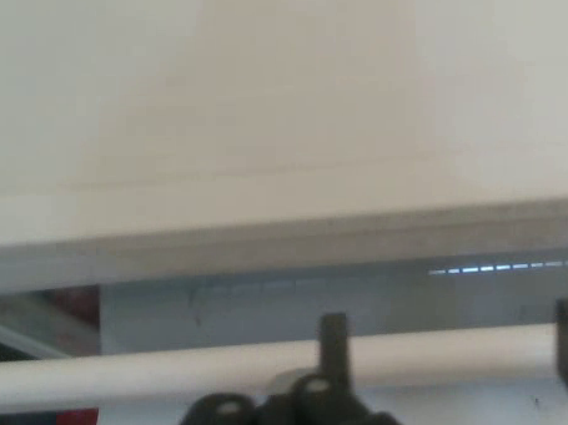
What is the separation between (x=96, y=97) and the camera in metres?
0.304

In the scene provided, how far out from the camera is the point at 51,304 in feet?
1.255

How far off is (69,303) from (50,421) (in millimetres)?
439

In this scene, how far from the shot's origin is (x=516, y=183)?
0.270 metres

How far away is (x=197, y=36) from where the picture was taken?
308 millimetres

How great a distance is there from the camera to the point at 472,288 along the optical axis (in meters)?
0.546

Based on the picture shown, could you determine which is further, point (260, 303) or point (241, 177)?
point (260, 303)

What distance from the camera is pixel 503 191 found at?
0.269 meters

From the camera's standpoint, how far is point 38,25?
0.319 m

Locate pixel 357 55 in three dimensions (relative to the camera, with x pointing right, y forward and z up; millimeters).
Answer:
(29, 296, 62)

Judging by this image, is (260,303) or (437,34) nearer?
(437,34)

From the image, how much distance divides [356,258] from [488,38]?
0.330 ft

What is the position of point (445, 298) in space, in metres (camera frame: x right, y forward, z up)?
(0.117, 0.546, -0.063)

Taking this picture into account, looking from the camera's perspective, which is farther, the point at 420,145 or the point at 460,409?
the point at 460,409

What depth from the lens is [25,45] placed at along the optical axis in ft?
1.038

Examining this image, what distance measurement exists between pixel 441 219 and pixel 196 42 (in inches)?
4.76

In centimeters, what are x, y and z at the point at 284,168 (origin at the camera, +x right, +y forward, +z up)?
(0.0, 28.3, 1.6)

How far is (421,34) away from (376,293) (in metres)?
0.289

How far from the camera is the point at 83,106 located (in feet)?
0.994

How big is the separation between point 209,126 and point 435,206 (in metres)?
0.092

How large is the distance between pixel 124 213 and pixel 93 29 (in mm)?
84
